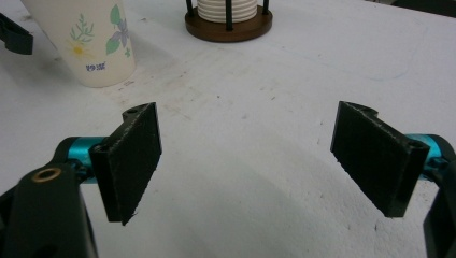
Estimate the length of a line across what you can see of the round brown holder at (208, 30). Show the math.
Physical size ≈ 9.7 cm
Opposite edges: (186, 25), (271, 22)
Size in pixels = sqrt((271 - 186)^2 + (25 - 22)^2) = 85 px
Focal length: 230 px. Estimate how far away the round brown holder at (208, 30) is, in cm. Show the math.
Depth = focal length * physical size / size in pixels = 230 * 9.7 / 85 = 26.2 cm
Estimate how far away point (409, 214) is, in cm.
11.9
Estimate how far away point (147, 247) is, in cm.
11.2
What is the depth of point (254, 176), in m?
0.137
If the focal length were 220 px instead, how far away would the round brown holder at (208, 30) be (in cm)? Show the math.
Depth = focal length * physical size / size in pixels = 220 * 9.7 / 85 = 25.1 cm
